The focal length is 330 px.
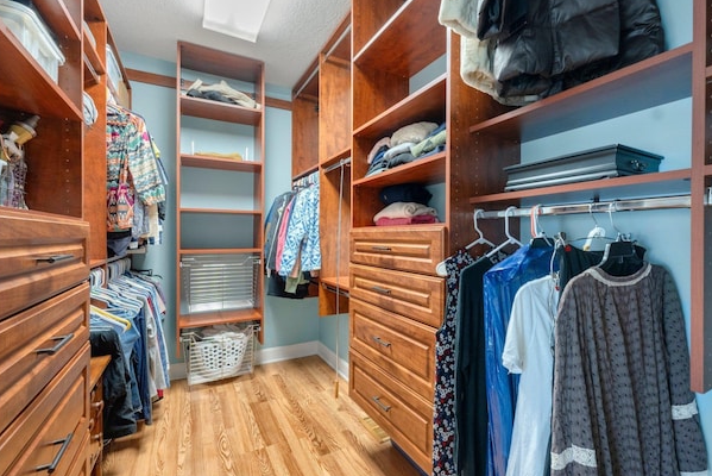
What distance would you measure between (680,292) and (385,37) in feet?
5.04

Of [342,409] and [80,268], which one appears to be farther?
[342,409]

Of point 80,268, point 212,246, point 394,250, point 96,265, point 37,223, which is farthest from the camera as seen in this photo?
point 212,246

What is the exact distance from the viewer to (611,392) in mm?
836

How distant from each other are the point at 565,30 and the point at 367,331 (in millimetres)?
1361

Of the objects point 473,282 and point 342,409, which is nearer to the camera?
point 473,282

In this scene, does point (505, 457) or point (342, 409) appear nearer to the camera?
point (505, 457)

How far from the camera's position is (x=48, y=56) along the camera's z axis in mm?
1056

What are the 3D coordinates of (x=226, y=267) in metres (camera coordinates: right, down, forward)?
(-1.10, 0.25, 2.83)

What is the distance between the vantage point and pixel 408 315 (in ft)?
4.35

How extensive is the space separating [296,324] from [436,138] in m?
2.40

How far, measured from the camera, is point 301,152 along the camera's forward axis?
3.11 meters

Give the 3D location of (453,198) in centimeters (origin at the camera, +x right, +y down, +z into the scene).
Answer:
(36, -14, 118)

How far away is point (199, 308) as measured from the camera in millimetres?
2772

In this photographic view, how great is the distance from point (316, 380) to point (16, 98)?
239cm

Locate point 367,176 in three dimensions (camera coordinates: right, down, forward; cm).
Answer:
(7, -32, 172)

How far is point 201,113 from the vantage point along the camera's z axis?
2708 millimetres

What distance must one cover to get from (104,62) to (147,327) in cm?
146

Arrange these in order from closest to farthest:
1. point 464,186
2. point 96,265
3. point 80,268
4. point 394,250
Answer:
point 80,268 < point 464,186 < point 394,250 < point 96,265

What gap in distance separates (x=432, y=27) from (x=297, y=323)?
2603 mm

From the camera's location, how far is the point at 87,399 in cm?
103

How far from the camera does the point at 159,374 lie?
197 centimetres

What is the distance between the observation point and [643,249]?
0.94m
